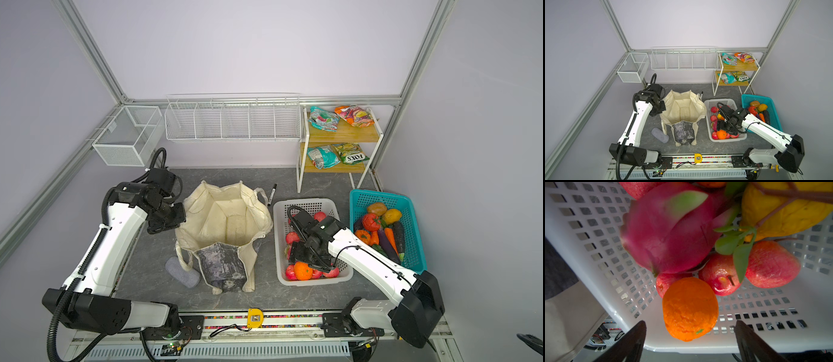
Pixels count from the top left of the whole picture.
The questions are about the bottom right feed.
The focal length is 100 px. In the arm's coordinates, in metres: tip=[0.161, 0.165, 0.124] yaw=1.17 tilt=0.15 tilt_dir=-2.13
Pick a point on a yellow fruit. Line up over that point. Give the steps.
Yellow fruit: pixel (778, 213)
Where the gripper would land: (689, 326)
Gap right in the picture ≈ 0.064 m
Gap up in the picture ≈ 0.089 m
Picture right, in the arm's axes = (cos(yaw), sin(yaw)) = (cos(1.17), sin(1.17)) = (0.390, 0.921)
Picture up, in the arm's axes = (-sin(yaw), cos(yaw)) = (-0.921, 0.390)
Move = gap right × picture right + gap up × picture up = 0.064 × (0.390, 0.921) + 0.089 × (-0.921, 0.390) = (-0.057, 0.094) m
New position = tip + move = (0.161, 0.165) + (-0.057, 0.094) = (0.104, 0.259) m
Distance to move = √((-0.057)² + 0.094²) = 0.110 m
Lined up to begin with (within 0.02 m)? 0.110 ≥ 0.02, so no
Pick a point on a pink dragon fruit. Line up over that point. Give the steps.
Pink dragon fruit: pixel (669, 241)
Where the gripper would land: (689, 326)
Gap right in the picture ≈ -0.019 m
Gap up in the picture ≈ 0.069 m
Picture right, in the arm's axes = (cos(yaw), sin(yaw)) = (cos(1.17), sin(1.17)) = (0.390, 0.921)
Picture up, in the arm's axes = (-sin(yaw), cos(yaw)) = (-0.921, 0.390)
Move = gap right × picture right + gap up × picture up = -0.019 × (0.390, 0.921) + 0.069 × (-0.921, 0.390) = (-0.071, 0.009) m
New position = tip + move = (0.161, 0.165) + (-0.071, 0.009) = (0.090, 0.174) m
Distance to move = √((-0.071)² + 0.009²) = 0.072 m
Lined up to begin with (within 0.02 m)? 0.072 ≥ 0.02, so no
